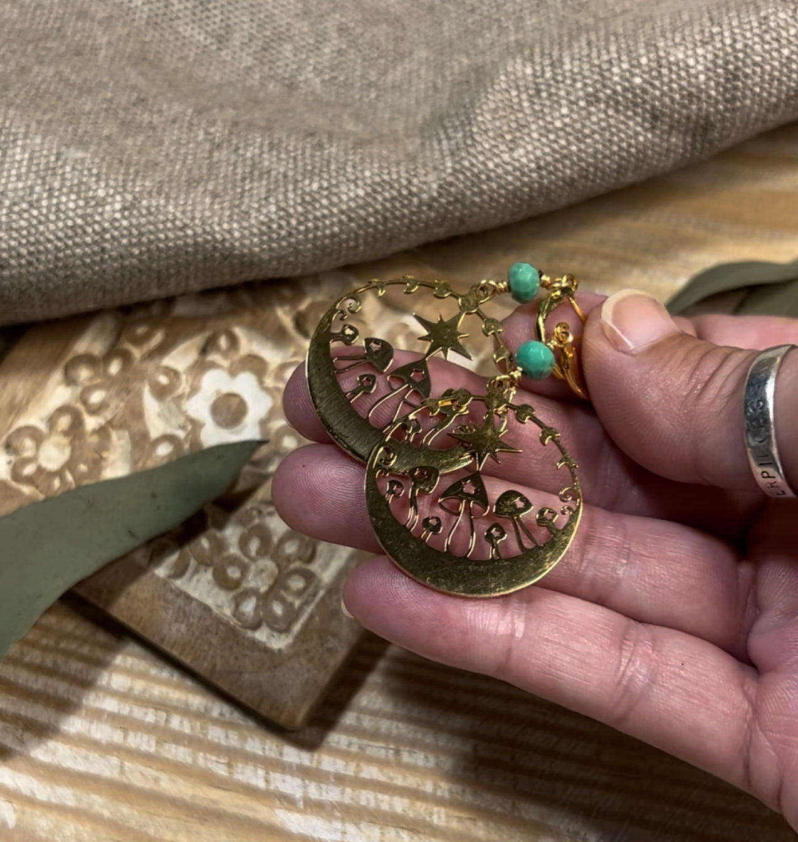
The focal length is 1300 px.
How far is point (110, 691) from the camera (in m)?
0.271
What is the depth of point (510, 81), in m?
0.282
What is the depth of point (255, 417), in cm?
29.0
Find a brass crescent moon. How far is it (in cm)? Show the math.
Pixel: (461, 566)
Edges: (378, 539), (570, 544)
Span in pixels = √((570 − 378)² + (544 − 539)²) = 192 px
Real span ≈ 3.4 cm
Depth = focal length × real span / span in pixels = 1300 × 3.4 / 192 = 23.0 cm
